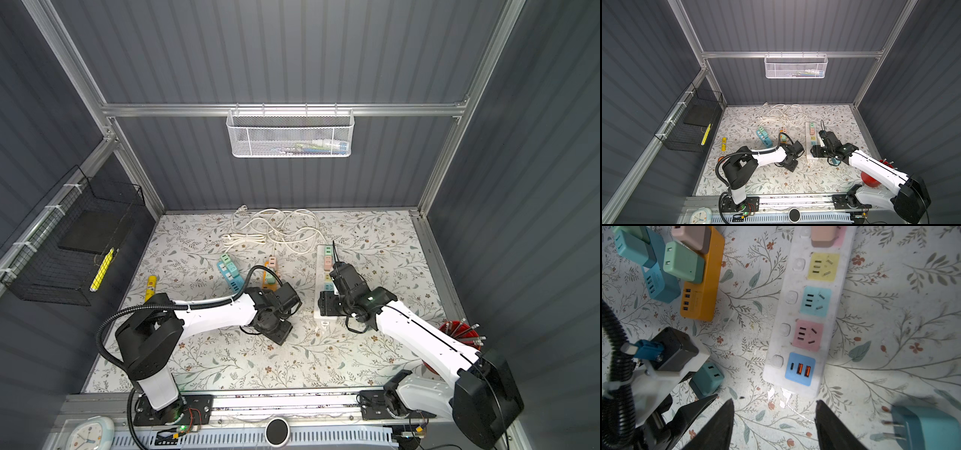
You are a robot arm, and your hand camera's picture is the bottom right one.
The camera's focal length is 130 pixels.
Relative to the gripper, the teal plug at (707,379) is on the left.
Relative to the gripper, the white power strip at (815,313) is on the right.
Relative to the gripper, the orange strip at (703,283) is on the left.
